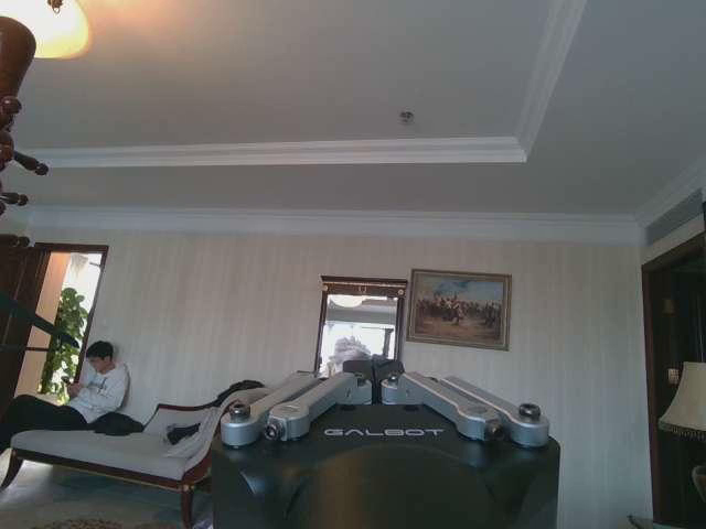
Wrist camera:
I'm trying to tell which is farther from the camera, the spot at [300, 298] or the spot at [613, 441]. The spot at [300, 298]
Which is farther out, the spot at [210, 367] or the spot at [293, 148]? The spot at [210, 367]
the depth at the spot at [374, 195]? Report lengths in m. 3.49 metres
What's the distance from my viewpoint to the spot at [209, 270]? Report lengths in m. 4.15 metres
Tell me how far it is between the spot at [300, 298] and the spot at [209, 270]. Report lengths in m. 0.98 metres
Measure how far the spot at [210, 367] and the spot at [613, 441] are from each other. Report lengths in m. 3.30 metres
